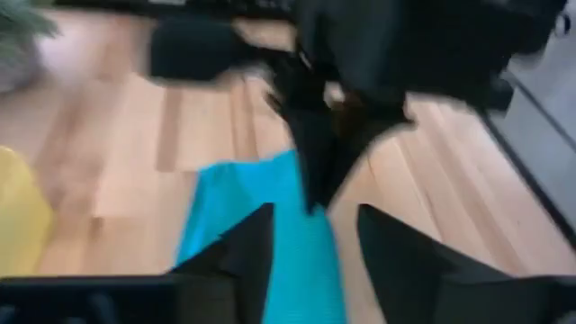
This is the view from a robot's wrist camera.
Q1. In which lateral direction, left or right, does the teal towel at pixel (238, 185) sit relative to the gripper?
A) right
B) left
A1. B) left

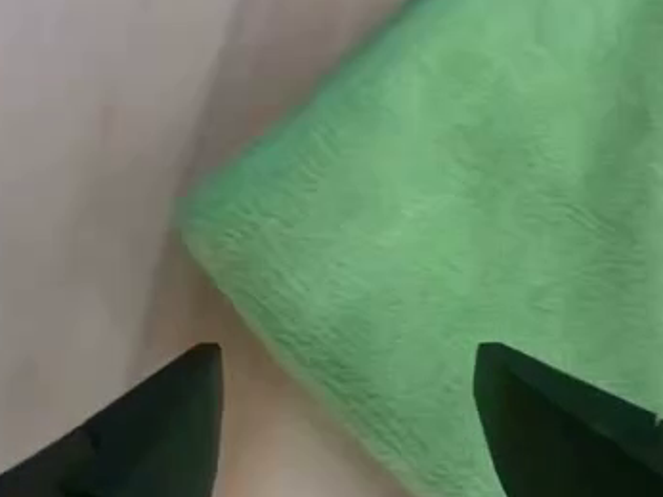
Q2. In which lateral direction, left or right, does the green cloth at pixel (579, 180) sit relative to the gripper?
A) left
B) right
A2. B) right

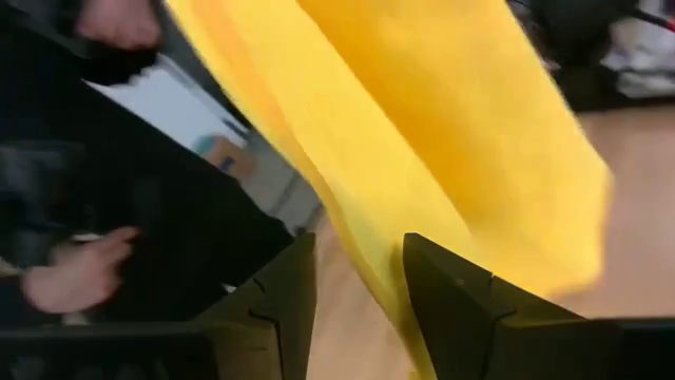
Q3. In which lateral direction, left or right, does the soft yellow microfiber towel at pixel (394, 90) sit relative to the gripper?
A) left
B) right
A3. B) right

